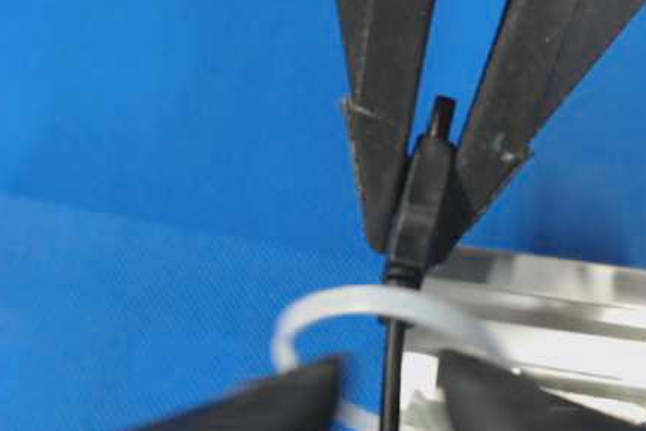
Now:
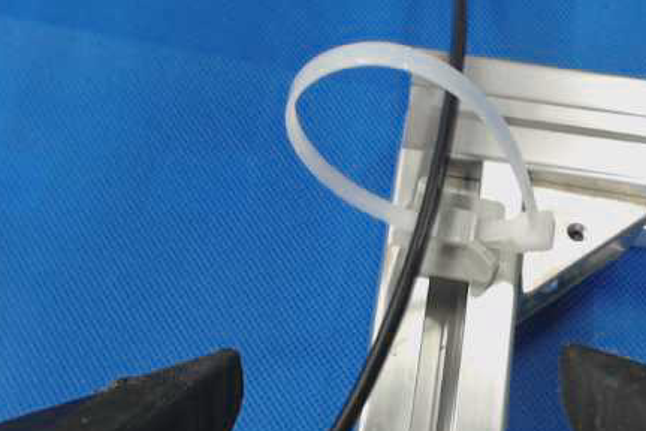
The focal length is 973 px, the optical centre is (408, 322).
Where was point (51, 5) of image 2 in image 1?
[33, 177]
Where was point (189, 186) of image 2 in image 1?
[168, 374]
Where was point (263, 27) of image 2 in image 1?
[252, 200]
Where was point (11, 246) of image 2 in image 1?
out of view
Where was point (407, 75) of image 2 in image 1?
hidden
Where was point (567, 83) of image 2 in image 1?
[568, 275]
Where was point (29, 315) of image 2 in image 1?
out of view
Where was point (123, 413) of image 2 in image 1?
on the gripper
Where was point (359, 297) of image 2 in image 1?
out of view
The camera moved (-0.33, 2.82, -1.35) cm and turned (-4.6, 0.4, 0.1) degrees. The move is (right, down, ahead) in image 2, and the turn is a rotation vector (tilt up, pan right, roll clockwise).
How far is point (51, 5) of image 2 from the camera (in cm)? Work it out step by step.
In image 1: (33, 177)
Lens distortion: small
Corrected for the turn = (33, 177) rotated by (4.6, -0.4, -0.1) degrees = (19, 96)
Disparity in y = 96 − 5 = 91 px
Pixels from centre = 96 − 322 = -226 px
Depth = (focal length × move down − pixels from centre × move ahead) / disparity = (973 × 2.82 − (-226) × (-1.35)) / 91 = (2743.86 − 305.1) / 91 = 2438.76 / 91 = 26.8 cm
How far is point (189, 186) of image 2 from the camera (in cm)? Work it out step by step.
In image 1: (168, 374)
Lens distortion: small
Corrected for the turn = (168, 374) rotated by (4.6, -0.4, -0.1) degrees = (161, 296)
Disparity in y = 296 − 186 = 110 px
Pixels from centre = 296 − 322 = -26 px
Depth = (focal length × move down − pixels from centre × move ahead) / disparity = (973 × 2.82 − (-26) × (-1.35)) / 110 = (2743.86 − 35.1) / 110 = 2708.76 / 110 = 24.6 cm
